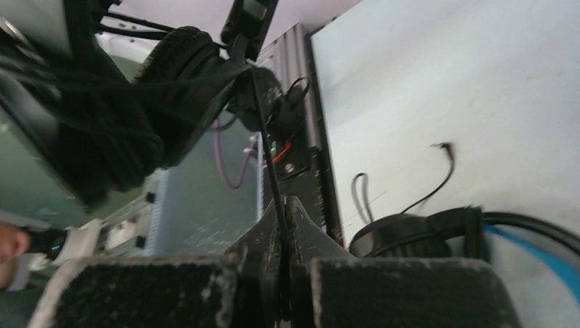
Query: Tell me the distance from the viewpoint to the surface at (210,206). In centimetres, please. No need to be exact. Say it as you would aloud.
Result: sixty-five centimetres
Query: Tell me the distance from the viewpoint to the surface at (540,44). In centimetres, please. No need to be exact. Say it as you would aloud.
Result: thirty-six centimetres
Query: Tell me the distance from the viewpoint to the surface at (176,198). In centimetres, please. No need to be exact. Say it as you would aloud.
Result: seventy-six centimetres
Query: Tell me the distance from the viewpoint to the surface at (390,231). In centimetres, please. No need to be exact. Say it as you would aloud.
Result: twenty-nine centimetres
